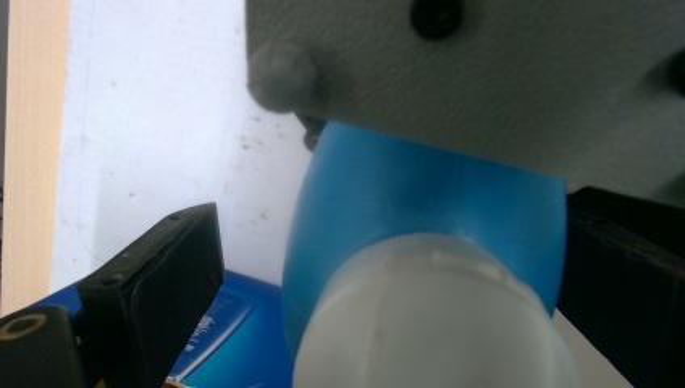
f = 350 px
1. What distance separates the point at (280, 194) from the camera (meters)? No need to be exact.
~0.38 m
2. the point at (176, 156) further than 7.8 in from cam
yes
